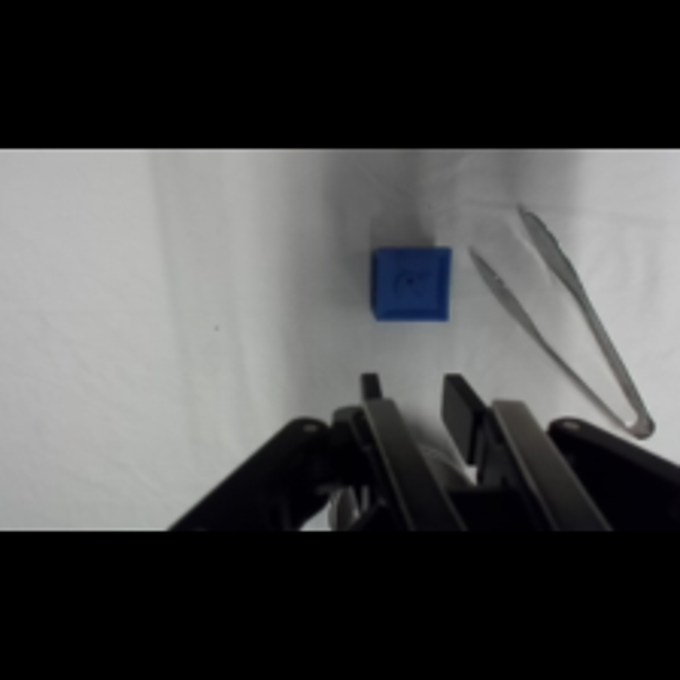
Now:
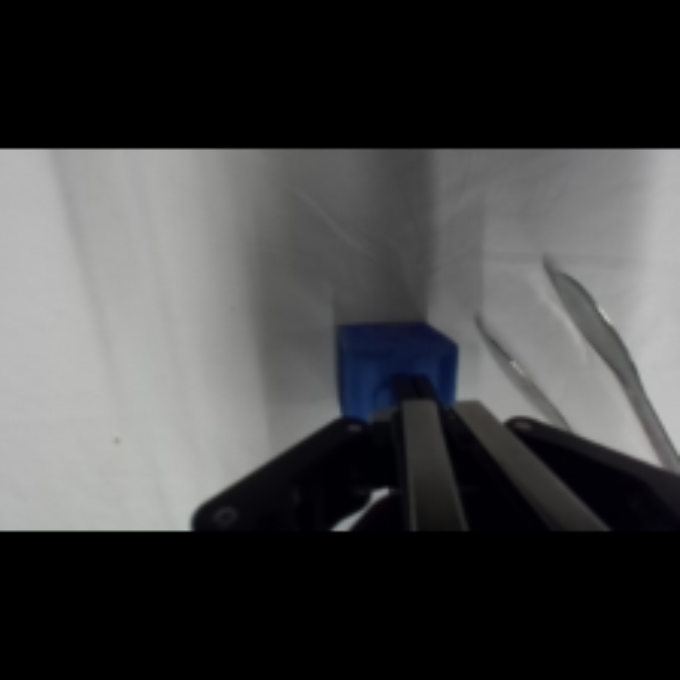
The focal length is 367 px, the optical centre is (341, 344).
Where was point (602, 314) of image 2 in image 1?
[561, 250]
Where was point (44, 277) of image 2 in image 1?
[184, 209]
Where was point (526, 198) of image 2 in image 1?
[505, 164]
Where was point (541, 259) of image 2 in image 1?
[516, 207]
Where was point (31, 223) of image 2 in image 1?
[182, 173]
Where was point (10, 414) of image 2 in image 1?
[151, 302]
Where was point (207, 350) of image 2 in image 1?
[284, 263]
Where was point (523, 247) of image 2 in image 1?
[503, 198]
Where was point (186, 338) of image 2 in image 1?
[271, 254]
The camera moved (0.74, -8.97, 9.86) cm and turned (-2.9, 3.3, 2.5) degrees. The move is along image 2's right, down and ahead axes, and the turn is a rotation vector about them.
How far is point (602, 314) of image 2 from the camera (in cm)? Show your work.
Match in image 1: (561, 250)
Lens distortion: small
Without the rotation = (561, 250) rotated by (2.9, -3.3, -2.5) degrees = (532, 224)
Parallax in y = 224 − 314 = -90 px
Pixels from centre = 224 − 344 = -120 px
Depth = (focal length × move down − pixels from centre × move ahead) ÷ parallax = (367 × (-8.97) − (-120) × 9.86) ÷ (-90) = (-3291.99 − (-1183.2)) ÷ (-90) = -2108.79 ÷ (-90) = 23.4 cm
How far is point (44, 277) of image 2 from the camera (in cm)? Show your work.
Match in image 1: (184, 209)
Lens distortion: small
Without the rotation = (184, 209) rotated by (2.9, -3.3, -2.5) degrees = (148, 191)
Parallax in x = 148 − 44 = 104 px
Pixels from centre = 148 − 341 = -193 px
Depth = (focal length × move right − pixels from centre × move ahead) ÷ parallax = (367 × 0.74 − (-193) × 9.86) ÷ 104 = (271.58 − (-1902.98)) ÷ 104 = 2174.56 ÷ 104 = 20.9 cm
